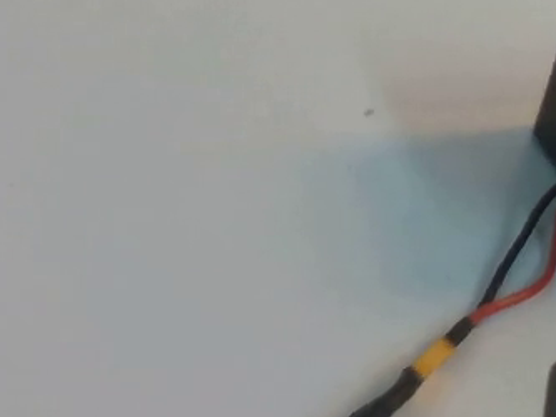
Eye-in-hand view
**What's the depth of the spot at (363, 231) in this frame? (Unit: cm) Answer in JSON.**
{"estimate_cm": 33.1}

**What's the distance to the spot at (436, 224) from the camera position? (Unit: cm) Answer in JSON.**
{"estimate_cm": 33.7}

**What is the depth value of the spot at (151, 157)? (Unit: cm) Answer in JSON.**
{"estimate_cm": 34.7}

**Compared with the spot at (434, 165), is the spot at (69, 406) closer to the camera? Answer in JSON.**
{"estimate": true}

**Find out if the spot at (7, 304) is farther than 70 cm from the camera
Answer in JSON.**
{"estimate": false}

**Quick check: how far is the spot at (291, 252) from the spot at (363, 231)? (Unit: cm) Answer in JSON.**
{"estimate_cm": 2.7}

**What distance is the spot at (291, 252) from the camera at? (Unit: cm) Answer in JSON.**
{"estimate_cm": 31.9}

